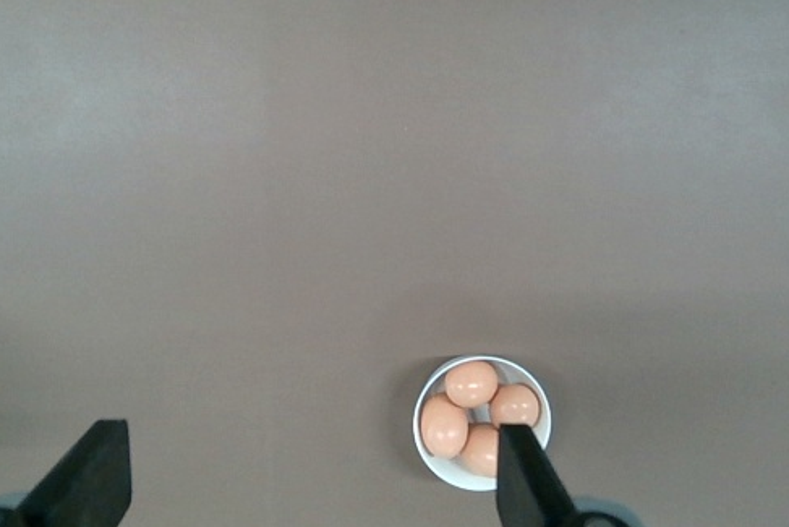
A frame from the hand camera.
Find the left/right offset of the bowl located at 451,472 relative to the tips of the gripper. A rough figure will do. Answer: 4in right
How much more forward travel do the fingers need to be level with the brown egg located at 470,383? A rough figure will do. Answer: 14in
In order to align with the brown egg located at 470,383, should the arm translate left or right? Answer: right
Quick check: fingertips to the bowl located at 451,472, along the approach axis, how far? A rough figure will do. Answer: 14in
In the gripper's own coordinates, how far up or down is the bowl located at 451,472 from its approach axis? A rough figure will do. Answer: 8in down
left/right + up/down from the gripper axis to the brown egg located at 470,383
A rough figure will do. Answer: 4in right / 5in down
